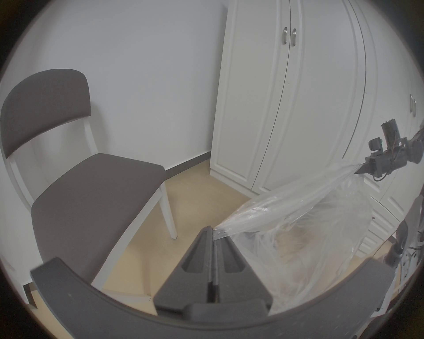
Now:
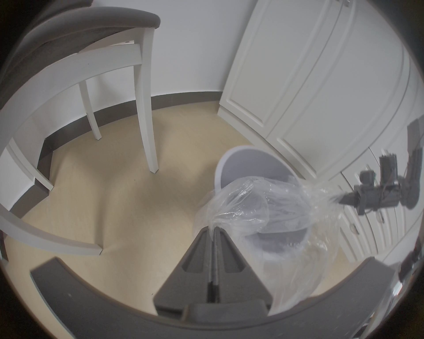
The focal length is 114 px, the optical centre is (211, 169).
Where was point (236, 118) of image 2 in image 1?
[226, 177]
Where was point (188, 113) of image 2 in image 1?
[187, 181]
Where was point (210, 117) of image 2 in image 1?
[205, 178]
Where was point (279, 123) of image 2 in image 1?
[258, 176]
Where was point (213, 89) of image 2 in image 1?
[203, 152]
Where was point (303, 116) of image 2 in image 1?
[274, 167]
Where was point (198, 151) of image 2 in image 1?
[202, 214]
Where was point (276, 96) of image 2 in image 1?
[250, 157]
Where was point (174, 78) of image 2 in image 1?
[171, 156]
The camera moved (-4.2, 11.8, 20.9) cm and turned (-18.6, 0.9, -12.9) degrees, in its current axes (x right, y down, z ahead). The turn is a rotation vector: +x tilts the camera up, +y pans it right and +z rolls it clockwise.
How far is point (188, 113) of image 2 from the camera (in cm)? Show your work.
In image 1: (187, 181)
Lens distortion: too large to triangulate
Estimated depth: about 71.1 cm
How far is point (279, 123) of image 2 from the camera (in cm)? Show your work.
In image 1: (258, 176)
Lens distortion: too large to triangulate
Estimated depth: about 51.1 cm
